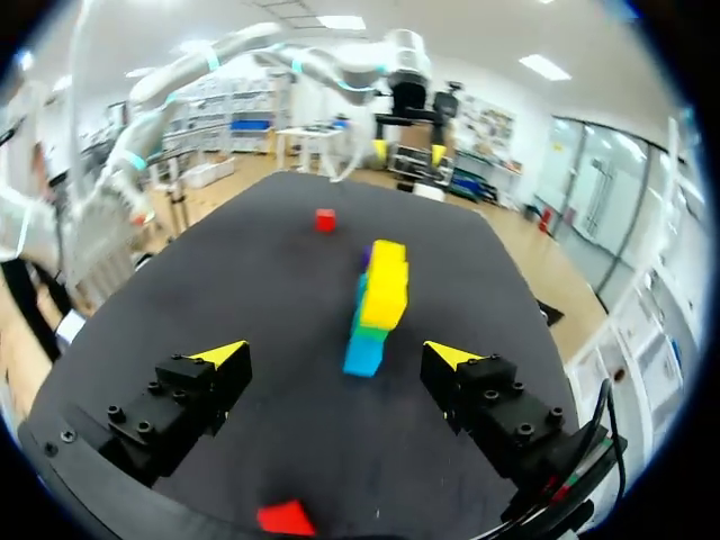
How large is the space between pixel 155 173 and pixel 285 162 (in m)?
2.151

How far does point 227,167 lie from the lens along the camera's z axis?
289.5 cm

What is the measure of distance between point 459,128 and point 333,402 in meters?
4.665

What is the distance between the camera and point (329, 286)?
0.315m

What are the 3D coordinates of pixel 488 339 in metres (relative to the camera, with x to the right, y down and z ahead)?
(0.195, 0.105, 0.266)

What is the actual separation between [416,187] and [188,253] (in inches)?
96.86

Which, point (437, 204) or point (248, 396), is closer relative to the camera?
point (248, 396)

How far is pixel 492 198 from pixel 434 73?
2.543 metres

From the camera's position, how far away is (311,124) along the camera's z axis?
2408mm

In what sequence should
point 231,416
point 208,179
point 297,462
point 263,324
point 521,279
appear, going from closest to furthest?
point 297,462
point 231,416
point 263,324
point 521,279
point 208,179

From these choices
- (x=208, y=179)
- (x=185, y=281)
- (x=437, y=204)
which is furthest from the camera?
(x=208, y=179)

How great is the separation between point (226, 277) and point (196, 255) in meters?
0.081

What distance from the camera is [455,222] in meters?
0.563

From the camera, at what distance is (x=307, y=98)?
362.6 centimetres

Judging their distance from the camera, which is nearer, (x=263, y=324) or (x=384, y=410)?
(x=384, y=410)

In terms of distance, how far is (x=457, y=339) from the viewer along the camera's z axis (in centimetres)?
26.4

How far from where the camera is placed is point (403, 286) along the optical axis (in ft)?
0.631

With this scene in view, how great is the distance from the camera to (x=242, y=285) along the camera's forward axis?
0.292 m

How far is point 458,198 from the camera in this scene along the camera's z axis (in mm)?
3462

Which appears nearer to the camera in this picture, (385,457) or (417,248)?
(385,457)

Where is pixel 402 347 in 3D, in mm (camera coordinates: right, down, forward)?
(64, 95, 248)

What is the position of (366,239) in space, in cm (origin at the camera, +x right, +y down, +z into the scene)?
(3.9, -4.1, 42.8)

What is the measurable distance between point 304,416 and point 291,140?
4332mm
